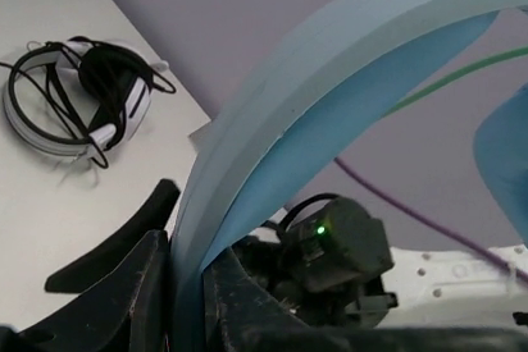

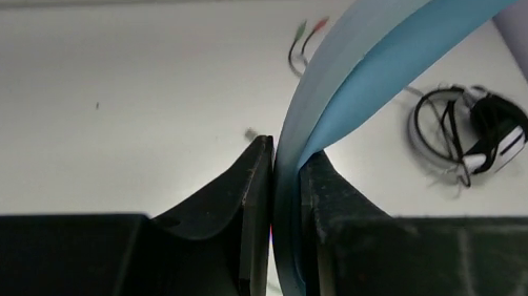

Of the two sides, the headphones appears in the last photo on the right.
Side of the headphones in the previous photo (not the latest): left.
